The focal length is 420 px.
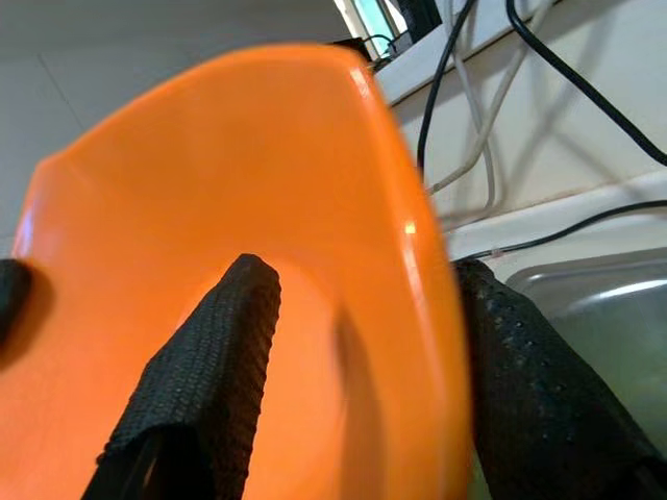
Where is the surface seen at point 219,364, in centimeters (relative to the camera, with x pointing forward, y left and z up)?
(6.4, 1.8, -1.9)

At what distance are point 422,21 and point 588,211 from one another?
0.258m

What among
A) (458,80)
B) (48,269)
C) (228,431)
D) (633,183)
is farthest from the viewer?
(458,80)

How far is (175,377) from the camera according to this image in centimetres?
6.1

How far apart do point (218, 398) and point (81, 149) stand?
162 millimetres

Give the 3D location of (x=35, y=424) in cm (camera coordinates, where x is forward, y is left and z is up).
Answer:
(16.8, 12.1, -7.3)

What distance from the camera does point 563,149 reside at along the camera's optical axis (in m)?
0.377

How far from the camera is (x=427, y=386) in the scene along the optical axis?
0.073 metres

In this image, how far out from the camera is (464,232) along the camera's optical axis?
0.483 meters

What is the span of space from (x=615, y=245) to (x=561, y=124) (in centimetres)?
11.5

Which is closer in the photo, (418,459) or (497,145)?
(418,459)

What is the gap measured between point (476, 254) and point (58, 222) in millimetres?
388

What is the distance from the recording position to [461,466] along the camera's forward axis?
0.068m

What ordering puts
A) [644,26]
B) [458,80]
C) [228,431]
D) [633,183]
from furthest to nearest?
1. [458,80]
2. [633,183]
3. [644,26]
4. [228,431]

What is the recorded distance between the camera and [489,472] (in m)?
0.068

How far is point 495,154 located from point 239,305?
0.401m

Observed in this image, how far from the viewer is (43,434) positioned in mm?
166

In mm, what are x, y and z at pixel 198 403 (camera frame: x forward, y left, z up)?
(59, 19, -23)

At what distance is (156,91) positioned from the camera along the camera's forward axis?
154 millimetres

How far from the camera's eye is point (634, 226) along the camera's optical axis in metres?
0.347

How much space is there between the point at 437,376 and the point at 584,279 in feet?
0.998

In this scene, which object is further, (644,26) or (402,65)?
(402,65)

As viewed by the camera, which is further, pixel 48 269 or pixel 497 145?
pixel 497 145
